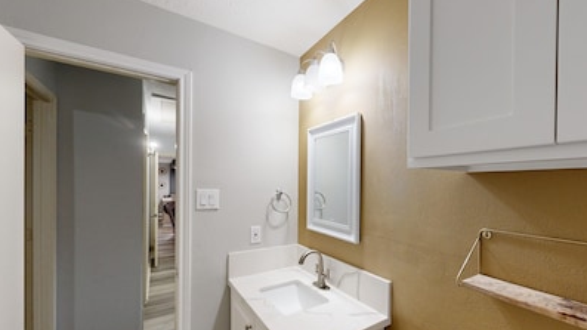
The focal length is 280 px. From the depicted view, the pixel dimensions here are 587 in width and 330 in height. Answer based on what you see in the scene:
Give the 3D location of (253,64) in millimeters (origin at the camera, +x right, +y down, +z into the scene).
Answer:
(-198, -614, 1896)

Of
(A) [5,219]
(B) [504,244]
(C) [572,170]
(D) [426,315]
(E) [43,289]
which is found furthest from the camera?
(E) [43,289]

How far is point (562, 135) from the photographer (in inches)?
16.7

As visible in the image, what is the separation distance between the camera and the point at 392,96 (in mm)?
1196

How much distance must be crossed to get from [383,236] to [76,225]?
7.40ft

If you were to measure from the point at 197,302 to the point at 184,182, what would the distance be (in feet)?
2.25

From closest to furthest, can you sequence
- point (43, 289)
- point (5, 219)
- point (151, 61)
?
point (5, 219)
point (151, 61)
point (43, 289)

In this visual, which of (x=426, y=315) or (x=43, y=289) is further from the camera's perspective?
(x=43, y=289)

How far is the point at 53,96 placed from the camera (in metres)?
2.26

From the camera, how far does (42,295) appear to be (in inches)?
85.0

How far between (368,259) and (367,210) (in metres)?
0.24

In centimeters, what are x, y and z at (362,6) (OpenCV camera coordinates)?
(37, -77, 141)

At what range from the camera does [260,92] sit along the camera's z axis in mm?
1909

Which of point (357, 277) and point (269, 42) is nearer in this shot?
point (357, 277)

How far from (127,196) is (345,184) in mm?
1911

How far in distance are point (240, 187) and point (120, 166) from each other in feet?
4.05

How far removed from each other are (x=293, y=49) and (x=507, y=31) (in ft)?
5.07

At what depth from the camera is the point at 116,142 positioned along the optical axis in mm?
2530

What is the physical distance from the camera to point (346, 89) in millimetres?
1504

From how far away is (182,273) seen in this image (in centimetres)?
169

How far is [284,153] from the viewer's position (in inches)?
77.1

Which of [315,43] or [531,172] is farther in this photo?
[315,43]

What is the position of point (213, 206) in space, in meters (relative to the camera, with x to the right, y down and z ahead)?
(-0.42, 0.25, 1.75)
